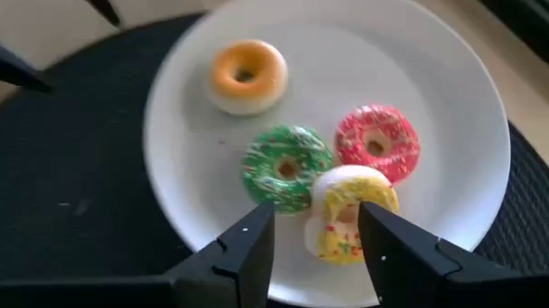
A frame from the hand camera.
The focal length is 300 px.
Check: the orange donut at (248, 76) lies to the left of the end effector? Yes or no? Yes.
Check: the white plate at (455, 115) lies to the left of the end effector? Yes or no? No.
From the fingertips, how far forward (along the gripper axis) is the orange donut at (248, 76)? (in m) Approximately 0.095 metres.
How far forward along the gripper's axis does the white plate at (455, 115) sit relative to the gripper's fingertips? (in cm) 8.0 centimetres from the fingertips.
